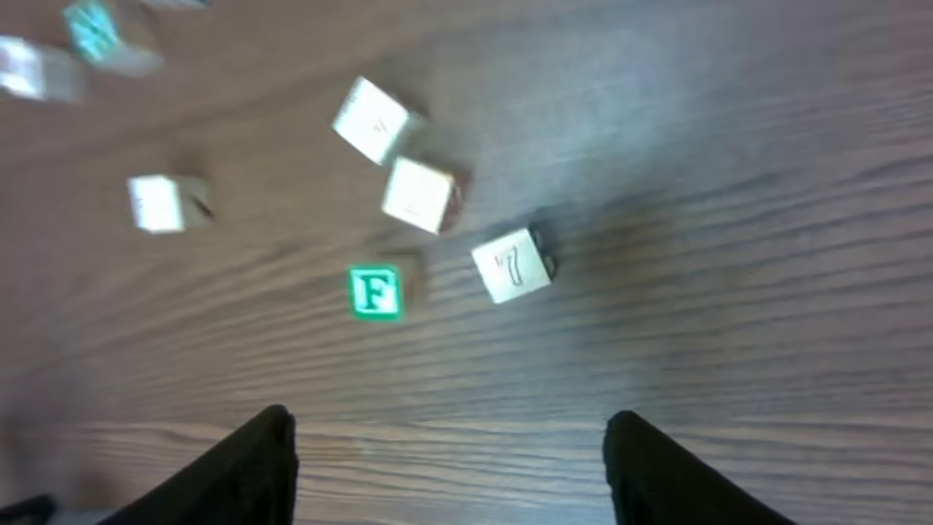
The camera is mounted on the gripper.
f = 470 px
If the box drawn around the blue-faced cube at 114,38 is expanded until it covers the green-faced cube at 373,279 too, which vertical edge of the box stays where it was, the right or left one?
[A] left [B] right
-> [A] left
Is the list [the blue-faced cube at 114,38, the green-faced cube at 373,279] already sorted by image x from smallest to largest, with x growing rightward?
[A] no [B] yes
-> [B] yes
